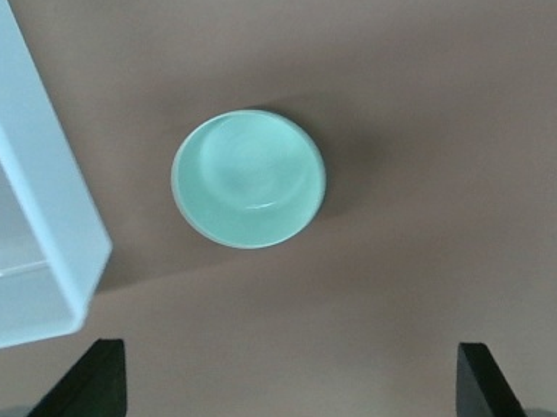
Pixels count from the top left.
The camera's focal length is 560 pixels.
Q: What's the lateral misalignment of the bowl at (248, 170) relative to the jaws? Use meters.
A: Should be 0.061 meters to the left.
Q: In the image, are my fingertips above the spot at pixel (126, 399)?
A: Yes.
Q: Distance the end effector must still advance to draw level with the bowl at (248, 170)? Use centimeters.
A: The bowl at (248, 170) is 33.3 centimeters ahead.
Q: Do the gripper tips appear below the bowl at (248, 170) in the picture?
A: Yes.
